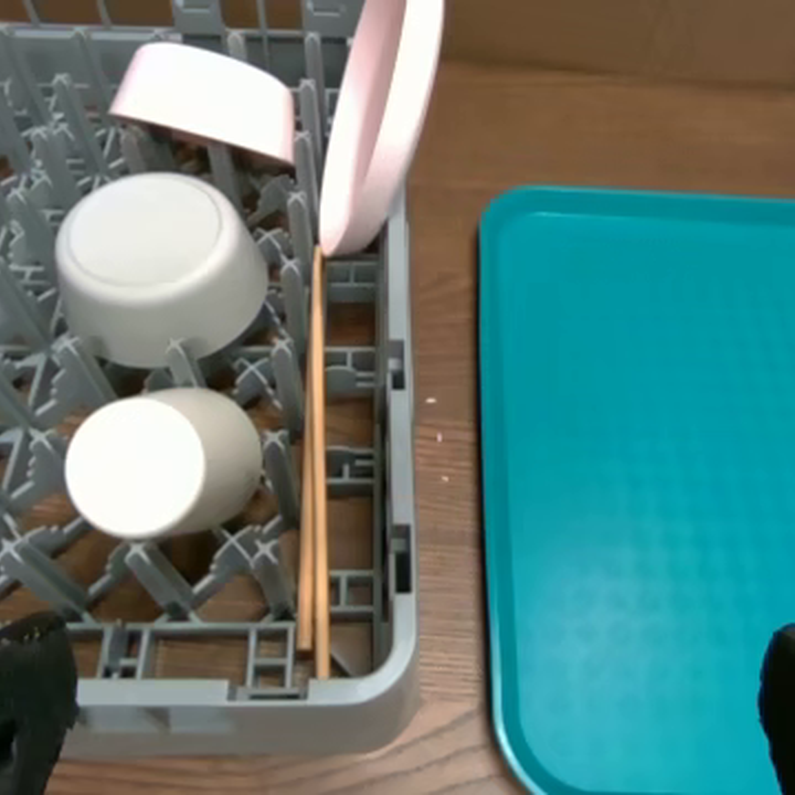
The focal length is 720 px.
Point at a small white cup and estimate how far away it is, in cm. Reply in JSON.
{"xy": [166, 444], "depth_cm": 29.1}
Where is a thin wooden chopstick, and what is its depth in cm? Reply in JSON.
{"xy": [319, 277], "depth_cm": 42.8}
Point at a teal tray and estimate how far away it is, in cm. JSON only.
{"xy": [736, 484], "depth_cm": 43.1}
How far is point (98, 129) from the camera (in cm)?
54.1
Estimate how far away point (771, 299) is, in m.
0.51
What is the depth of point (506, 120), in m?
0.60
